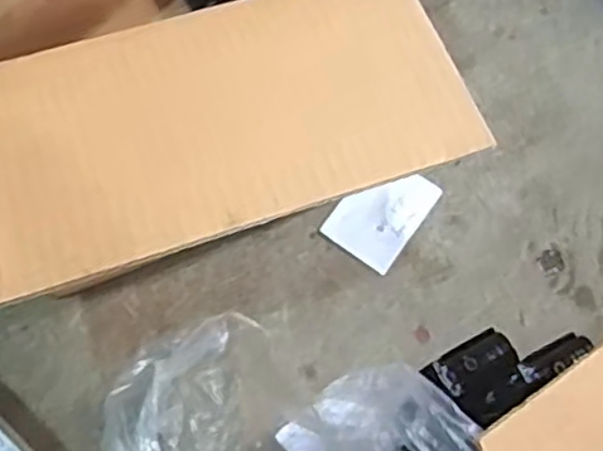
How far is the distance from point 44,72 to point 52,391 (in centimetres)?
30.6

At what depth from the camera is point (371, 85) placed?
1.340ft

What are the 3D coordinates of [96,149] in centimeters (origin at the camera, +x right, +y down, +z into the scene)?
(-10.4, -3.9, 39.1)

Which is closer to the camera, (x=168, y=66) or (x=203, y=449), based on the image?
(x=168, y=66)

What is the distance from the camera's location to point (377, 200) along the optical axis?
682 millimetres

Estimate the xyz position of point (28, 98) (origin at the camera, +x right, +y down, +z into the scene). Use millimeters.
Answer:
(-143, -66, 401)

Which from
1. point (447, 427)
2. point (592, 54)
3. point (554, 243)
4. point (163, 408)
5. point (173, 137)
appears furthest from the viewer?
point (592, 54)

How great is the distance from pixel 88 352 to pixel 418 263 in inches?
11.11

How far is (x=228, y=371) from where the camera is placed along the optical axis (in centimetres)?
62.3

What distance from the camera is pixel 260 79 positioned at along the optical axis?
41.2 centimetres

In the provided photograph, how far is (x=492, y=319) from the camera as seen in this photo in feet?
2.123

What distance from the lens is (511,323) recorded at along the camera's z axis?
64.7 centimetres

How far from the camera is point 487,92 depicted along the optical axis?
0.730 metres

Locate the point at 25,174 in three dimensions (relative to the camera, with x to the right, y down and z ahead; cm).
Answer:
(-13.7, -2.6, 38.4)

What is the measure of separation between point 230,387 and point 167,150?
0.924 feet

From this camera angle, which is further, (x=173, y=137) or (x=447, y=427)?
(x=447, y=427)

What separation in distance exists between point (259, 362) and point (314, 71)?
295mm

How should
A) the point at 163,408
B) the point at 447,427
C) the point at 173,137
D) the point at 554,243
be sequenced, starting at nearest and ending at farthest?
1. the point at 173,137
2. the point at 447,427
3. the point at 163,408
4. the point at 554,243

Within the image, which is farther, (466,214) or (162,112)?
(466,214)

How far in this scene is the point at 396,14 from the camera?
0.425 meters

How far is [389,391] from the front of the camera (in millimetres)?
492

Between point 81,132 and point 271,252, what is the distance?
11.59 inches

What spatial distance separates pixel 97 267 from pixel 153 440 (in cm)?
25.2
